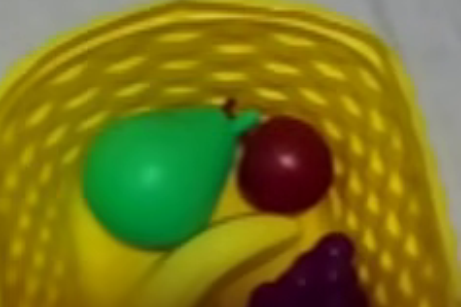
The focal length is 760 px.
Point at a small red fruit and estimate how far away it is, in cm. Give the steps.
Pixel: (283, 164)
Opposite edges: (285, 117), (285, 214)
Size in the image = 214 - 117 = 97 px
Real size: about 4.6 cm
Distance = focal length * real size / size in the image = 760 * 4.6 / 97 = 36.0 cm
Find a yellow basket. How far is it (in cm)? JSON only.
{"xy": [30, 276], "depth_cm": 31.0}
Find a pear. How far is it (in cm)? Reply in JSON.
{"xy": [152, 175], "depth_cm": 33.2}
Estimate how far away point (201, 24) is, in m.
0.310
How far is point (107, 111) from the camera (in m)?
0.353
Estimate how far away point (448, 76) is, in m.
0.393
